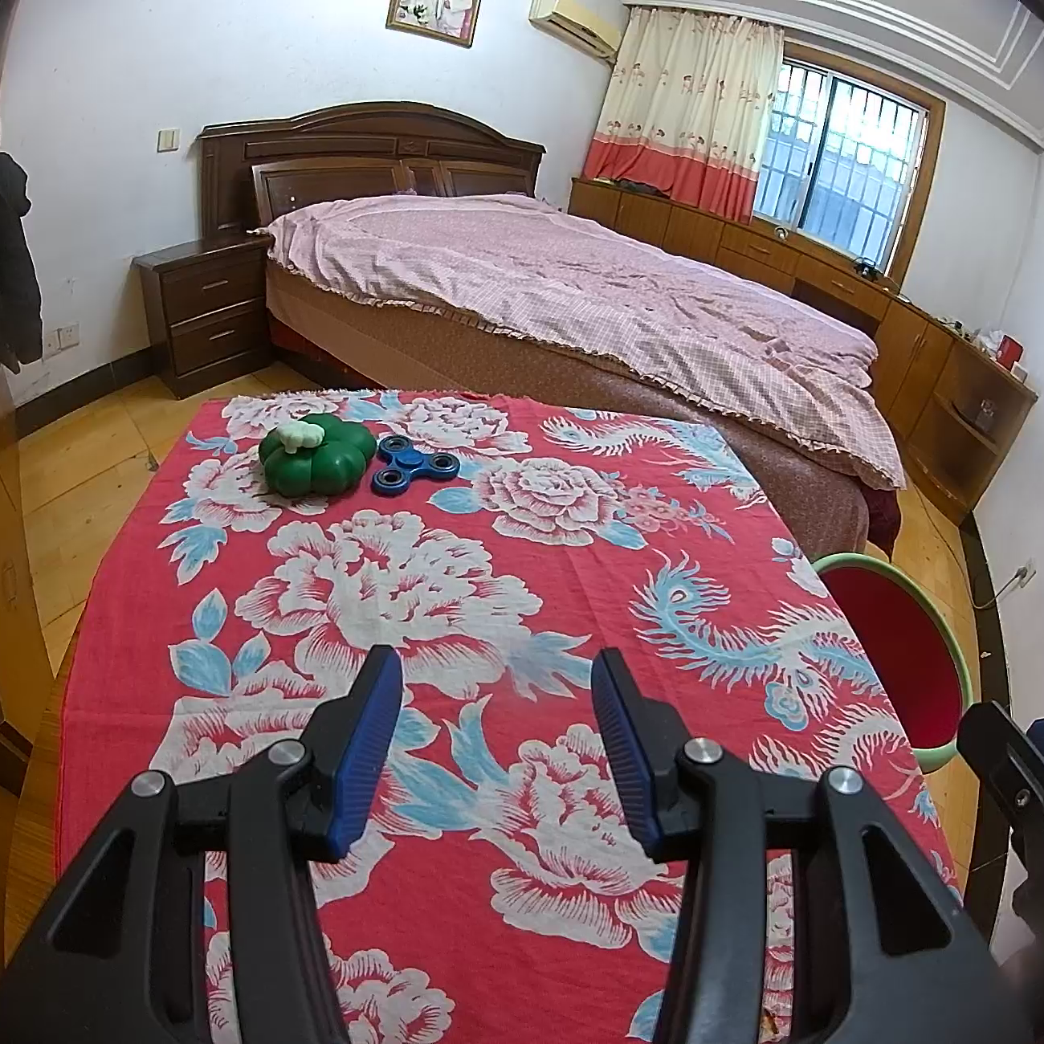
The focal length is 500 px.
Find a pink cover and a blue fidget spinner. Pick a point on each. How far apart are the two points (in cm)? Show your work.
Pink cover: pixel (515, 284), depth: about 107.0 cm
Blue fidget spinner: pixel (403, 462), depth: about 37.9 cm
Gap across the image: about 54.3 cm
Depth gap = 107.0 - 37.9 = 69.1 cm
Total distance = sqrt(gap across the image^2 + depth gap^2) = sqrt(54.3^2 + 69.1^2) = 87.9 cm
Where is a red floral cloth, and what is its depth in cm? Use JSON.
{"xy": [497, 904], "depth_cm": 17.1}
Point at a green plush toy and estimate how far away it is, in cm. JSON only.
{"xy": [323, 454], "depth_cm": 34.4}
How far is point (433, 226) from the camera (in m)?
1.531
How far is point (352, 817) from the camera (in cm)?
7.2
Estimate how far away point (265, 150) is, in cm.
133.2
